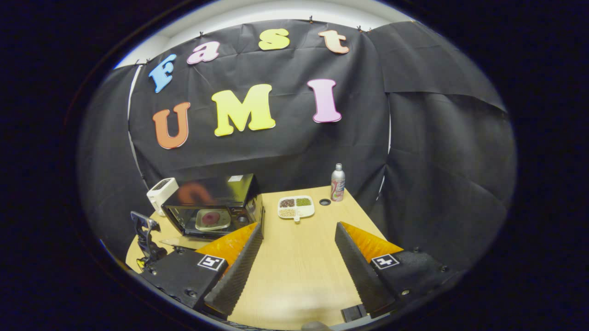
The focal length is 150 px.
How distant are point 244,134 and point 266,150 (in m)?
0.14

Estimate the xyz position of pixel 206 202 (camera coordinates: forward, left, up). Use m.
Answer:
(0.376, 0.274, -0.117)

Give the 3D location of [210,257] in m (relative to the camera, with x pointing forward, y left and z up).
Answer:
(0.068, 0.059, -0.068)

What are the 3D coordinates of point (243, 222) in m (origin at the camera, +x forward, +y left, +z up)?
(0.370, 0.151, -0.174)

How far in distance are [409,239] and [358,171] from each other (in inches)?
22.82

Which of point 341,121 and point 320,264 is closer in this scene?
point 320,264

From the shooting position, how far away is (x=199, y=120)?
62.6 centimetres

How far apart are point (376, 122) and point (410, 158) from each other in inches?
11.78

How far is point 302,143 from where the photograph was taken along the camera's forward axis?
719 millimetres

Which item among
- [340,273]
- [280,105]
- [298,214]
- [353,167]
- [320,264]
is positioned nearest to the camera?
[340,273]

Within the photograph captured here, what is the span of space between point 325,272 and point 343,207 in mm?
337

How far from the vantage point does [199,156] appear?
672 mm

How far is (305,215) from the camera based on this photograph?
536 mm

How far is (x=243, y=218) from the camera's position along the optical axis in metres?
0.36

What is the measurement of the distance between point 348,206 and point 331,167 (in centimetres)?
27.8

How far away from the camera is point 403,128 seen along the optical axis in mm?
595

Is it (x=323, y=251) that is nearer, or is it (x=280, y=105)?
(x=323, y=251)

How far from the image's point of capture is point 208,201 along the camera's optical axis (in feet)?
1.26

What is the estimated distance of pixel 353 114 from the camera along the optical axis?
0.69 meters

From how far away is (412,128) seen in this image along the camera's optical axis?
0.53 meters

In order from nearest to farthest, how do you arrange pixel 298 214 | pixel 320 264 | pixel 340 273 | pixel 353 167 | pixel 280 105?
pixel 340 273 < pixel 320 264 < pixel 298 214 < pixel 280 105 < pixel 353 167

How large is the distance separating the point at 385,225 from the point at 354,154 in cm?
58.7
